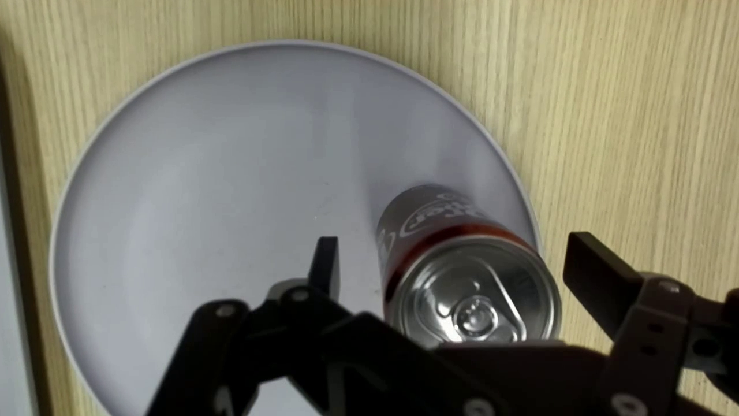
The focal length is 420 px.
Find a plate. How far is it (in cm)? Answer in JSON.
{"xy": [252, 158], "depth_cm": 22.7}
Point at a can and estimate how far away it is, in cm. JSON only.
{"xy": [468, 281], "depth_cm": 13.1}
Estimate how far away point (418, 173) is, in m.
0.227
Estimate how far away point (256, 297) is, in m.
0.243
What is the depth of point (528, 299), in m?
0.133
